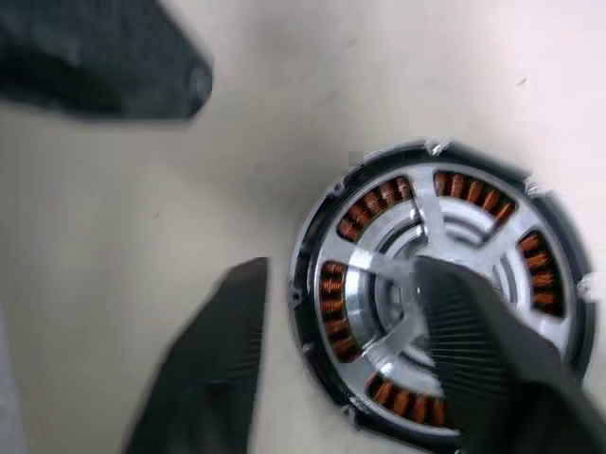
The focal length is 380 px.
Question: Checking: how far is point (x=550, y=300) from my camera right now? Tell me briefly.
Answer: Measured from the camera, point (x=550, y=300) is 11 cm away.

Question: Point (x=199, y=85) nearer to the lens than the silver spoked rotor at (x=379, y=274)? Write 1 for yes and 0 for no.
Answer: 1

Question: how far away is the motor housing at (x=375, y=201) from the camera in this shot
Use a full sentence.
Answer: From where the picture was taken, the motor housing at (x=375, y=201) is about 12 cm away.

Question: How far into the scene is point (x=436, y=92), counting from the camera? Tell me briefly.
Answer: The distance between the lens and point (x=436, y=92) is 15 cm.

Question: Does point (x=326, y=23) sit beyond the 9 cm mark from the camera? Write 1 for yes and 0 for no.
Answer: 1

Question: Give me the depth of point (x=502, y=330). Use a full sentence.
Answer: From the viewpoint of this photo, point (x=502, y=330) is 7 cm away.

